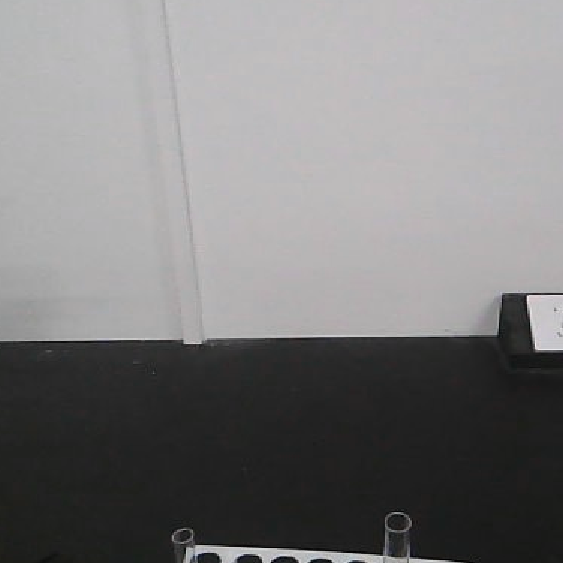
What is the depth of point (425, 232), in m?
0.994
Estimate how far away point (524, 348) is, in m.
0.970
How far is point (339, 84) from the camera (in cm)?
90.6
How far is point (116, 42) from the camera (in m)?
0.887
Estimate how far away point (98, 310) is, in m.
1.038
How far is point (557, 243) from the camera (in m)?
0.997
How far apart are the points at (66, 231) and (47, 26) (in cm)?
26.3
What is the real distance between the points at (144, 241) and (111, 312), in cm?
12.4
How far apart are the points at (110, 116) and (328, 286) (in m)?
0.358
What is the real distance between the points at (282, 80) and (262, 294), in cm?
29.4
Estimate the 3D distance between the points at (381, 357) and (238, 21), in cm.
46.2
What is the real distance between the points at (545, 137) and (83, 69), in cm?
58.0
